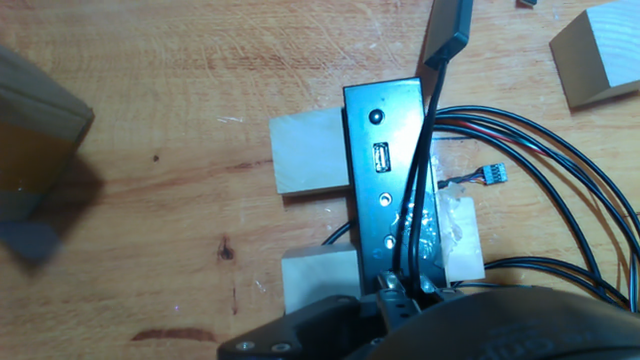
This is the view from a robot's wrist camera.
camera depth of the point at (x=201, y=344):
32.0 centimetres
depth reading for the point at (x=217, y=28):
33.9 centimetres
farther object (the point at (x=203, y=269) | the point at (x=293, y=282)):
the point at (x=203, y=269)
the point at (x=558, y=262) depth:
29.7 centimetres
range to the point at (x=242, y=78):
33.4 centimetres
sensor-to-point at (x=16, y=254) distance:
33.6 centimetres
